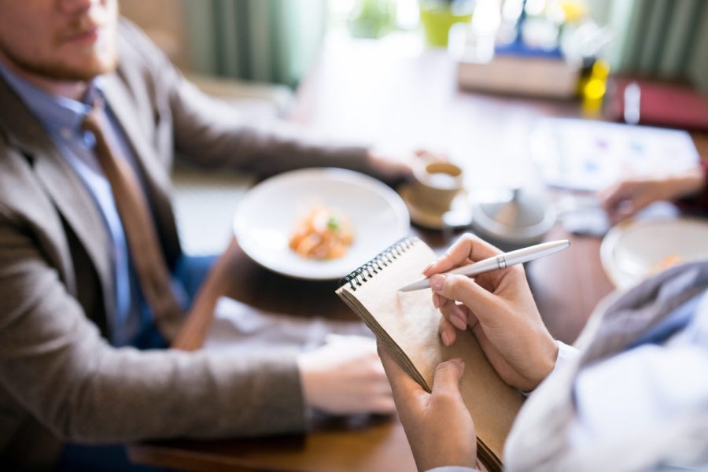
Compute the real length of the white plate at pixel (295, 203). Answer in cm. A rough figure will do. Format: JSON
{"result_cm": 24}
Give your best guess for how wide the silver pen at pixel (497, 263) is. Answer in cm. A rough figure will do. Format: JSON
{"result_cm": 1}
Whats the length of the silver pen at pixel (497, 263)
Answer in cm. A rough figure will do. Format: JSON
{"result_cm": 15}
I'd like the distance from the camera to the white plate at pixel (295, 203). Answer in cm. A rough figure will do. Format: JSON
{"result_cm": 120}
